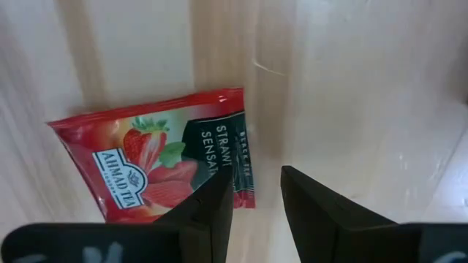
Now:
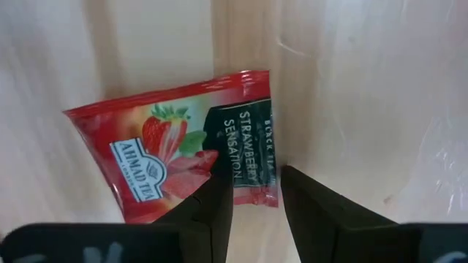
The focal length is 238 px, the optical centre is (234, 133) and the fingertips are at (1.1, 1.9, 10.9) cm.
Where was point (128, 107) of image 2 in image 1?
[109, 119]
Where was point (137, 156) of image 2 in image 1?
[119, 165]
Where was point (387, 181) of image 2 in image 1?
[352, 181]
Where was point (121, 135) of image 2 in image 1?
[103, 145]
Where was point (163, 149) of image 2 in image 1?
[144, 159]
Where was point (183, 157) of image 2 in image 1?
[163, 167]
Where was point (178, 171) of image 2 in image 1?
[158, 180]
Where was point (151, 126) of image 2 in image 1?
[132, 137]
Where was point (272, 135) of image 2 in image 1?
[247, 145]
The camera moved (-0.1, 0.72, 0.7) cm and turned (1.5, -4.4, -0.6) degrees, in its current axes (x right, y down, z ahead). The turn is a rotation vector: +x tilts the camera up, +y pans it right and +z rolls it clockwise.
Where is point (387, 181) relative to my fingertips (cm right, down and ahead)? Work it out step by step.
Match in image 1: (352, 181)
Lens distortion: small
With the camera's turn undone = (352, 181) rotated by (-1.5, 4.4, 0.6) degrees = (376, 191)
Shift in x = 376 - 387 = -11 px
Pixels from centre = 376 - 234 = 142 px
Depth = (focal length × move right - pixels from centre × move ahead) / shift = (238 × (-0.1) - 142 × 0.7) / (-11) = (-23.8 - 99.4) / (-11) = -123.2 / (-11) = 11.2 cm
Right of the camera = (x - centre x) × depth / focal length = (387 - 234) × 11.2 / 238 = 7.2 cm
Down from the camera = (y - centre y) × depth / focal length = (181 - 133) × 11.2 / 238 = 2.3 cm
Offset = (right, down, depth) - fingertips = (7.2, 2.3, 11.2) - (1.1, 1.9, 10.9) = (6.1, 0.4, 0.3) cm
If I closed now, would that point be between the fingertips? no
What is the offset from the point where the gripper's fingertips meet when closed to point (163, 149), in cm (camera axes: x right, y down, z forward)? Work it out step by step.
Match in image 1: (144, 159)
Lens distortion: small
With the camera's turn undone = (144, 159) rotated by (-1.5, 4.4, 0.6) degrees = (164, 164)
Shift in y = 164 - 149 = 15 px
Pixels from centre = 164 - 133 = 31 px
Depth = (focal length × move down - pixels from centre × move ahead) / shift = (238 × 0.72 - 31 × 0.7) / 15 = (171.36 - 21.7) / 15 = 149.66 / 15 = 10.0 cm
Right of the camera = (x - centre x) × depth / focal length = (163 - 234) × 10.0 / 238 = -3.0 cm
Down from the camera = (y - centre y) × depth / focal length = (149 - 133) × 10.0 / 238 = 0.7 cm
Offset = (right, down, depth) - fingertips = (-3.0, 0.7, 10.0) - (1.1, 1.9, 10.9) = (-4.1, -1.2, -0.9) cm
If I closed now, would that point be between the fingertips? maybe
